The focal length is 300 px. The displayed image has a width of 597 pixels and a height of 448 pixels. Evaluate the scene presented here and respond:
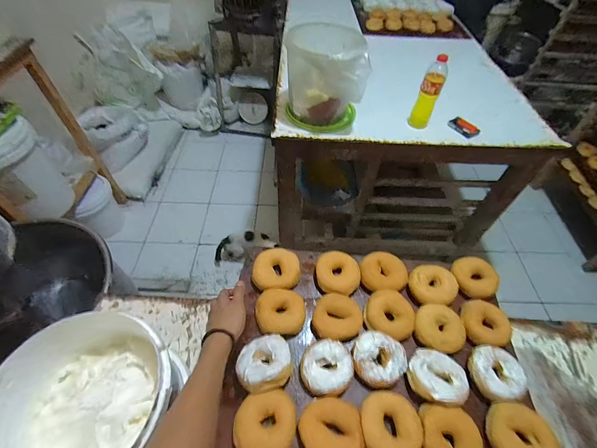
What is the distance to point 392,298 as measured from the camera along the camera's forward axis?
61.6 cm

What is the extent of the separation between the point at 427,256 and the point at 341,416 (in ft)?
4.054

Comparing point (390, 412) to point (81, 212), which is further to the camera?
point (81, 212)

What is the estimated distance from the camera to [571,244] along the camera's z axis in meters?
1.884

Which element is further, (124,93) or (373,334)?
(124,93)

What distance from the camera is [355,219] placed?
1522 mm

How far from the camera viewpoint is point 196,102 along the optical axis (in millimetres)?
2392

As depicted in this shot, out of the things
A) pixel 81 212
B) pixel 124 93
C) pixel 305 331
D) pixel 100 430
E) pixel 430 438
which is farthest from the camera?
pixel 124 93

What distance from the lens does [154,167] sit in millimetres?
2196

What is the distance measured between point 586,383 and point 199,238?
169.1 centimetres

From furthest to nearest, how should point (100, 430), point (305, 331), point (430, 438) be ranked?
point (305, 331) → point (430, 438) → point (100, 430)

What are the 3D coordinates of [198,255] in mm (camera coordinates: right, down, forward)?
(-577, 181, 1704)

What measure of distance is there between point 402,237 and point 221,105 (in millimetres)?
1770

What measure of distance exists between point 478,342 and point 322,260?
1.138ft

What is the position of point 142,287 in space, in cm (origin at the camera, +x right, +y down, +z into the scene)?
(-79.4, 32.4, 150.8)

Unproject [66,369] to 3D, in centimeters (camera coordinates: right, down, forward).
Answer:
(-37.8, 23.8, 48.3)

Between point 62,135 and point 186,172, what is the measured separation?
0.781 m

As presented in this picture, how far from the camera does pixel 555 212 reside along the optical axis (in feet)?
6.554

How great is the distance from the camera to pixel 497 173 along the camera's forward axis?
1.257 meters

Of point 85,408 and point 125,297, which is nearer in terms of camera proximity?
point 85,408

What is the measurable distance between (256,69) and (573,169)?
246.6cm

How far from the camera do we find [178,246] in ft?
5.728

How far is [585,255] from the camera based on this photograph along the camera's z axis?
1.805 metres
